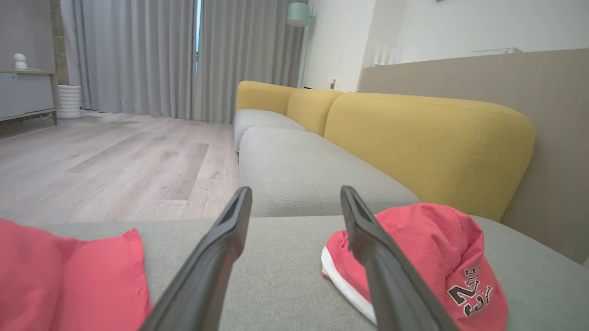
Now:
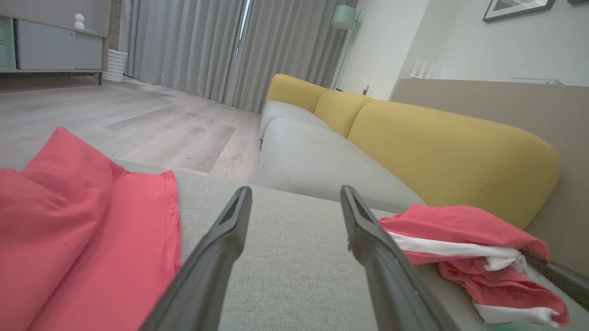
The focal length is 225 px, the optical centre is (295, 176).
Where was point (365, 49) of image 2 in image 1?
[325, 43]
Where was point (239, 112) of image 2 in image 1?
[210, 126]
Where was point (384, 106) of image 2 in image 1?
[355, 98]
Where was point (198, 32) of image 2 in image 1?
[152, 51]
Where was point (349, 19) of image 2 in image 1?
[303, 15]
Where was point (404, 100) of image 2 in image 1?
[372, 90]
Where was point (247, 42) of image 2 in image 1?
[205, 54]
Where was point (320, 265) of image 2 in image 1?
[320, 313]
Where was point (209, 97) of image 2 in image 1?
[176, 116]
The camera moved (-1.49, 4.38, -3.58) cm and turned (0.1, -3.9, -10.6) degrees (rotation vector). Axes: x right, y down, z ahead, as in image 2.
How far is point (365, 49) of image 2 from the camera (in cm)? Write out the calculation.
Match in image 1: (325, 43)
Lens distortion: small
Corrected for the turn = (325, 43) rotated by (-0.1, 3.9, 10.6) degrees = (365, 51)
Shift in y = 51 - 49 = 2 px, too small to triangulate
Depth by eye ~ 253.1 cm
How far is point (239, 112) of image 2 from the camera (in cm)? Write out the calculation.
Match in image 1: (210, 126)
Lens distortion: small
Corrected for the turn = (210, 126) rotated by (-0.1, 3.9, 10.6) degrees = (237, 114)
Shift in x = 237 - 239 = -2 px, too small to triangulate
Depth by eye ~ 308.4 cm
